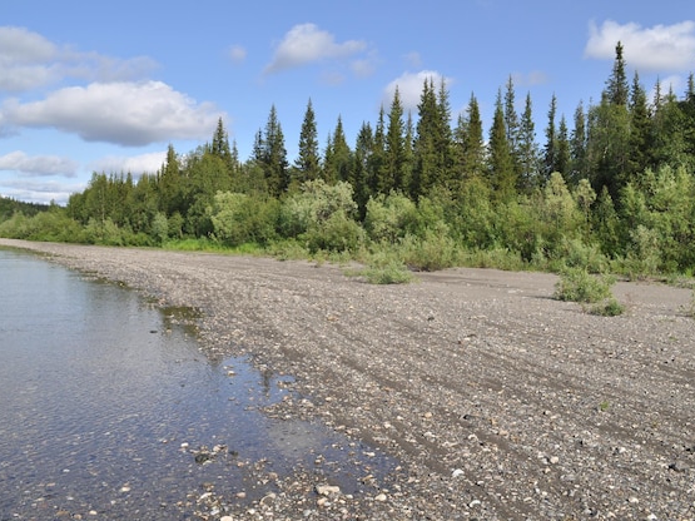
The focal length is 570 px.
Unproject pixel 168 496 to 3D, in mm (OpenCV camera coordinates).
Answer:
(-2040, 2689, 6487)

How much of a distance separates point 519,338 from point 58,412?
411 inches

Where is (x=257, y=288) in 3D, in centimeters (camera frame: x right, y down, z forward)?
(-436, 136, 2758)

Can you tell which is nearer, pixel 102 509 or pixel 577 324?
pixel 102 509

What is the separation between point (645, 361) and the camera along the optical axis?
1210 centimetres

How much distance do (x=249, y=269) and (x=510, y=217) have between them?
19.3 metres

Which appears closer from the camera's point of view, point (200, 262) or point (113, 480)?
point (113, 480)

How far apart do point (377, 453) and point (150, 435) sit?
3.47 meters

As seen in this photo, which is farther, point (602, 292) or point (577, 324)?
point (602, 292)

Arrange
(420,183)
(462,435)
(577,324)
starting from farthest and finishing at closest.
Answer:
1. (420,183)
2. (577,324)
3. (462,435)

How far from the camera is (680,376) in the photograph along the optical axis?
35.8 feet

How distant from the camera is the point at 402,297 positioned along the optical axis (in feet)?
75.7

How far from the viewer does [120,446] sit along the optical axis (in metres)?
8.06

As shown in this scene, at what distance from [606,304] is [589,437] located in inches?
508

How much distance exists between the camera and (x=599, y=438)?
780cm

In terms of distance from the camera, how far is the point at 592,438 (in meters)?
7.81

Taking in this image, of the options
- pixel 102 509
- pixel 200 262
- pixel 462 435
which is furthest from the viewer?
pixel 200 262

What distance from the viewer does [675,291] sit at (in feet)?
84.9

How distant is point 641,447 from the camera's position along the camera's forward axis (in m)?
7.49

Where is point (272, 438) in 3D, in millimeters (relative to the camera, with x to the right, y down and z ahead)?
(-1088, 2583, 8267)

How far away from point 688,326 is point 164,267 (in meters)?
37.1

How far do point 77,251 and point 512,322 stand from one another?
70996 mm

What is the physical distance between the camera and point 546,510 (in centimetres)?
593
